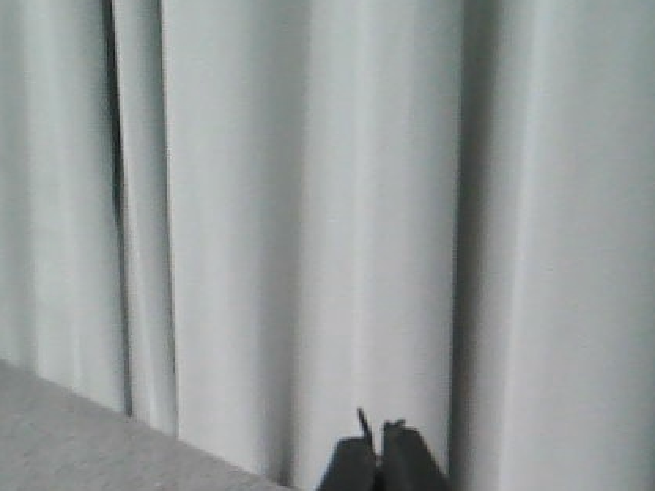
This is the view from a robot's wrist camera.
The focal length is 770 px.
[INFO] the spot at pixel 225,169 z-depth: 59.0cm
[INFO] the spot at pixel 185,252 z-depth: 63.2cm
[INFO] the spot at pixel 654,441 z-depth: 44.3cm
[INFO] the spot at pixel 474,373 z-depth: 52.1cm
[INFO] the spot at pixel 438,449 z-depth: 52.0cm
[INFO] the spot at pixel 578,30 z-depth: 40.0cm
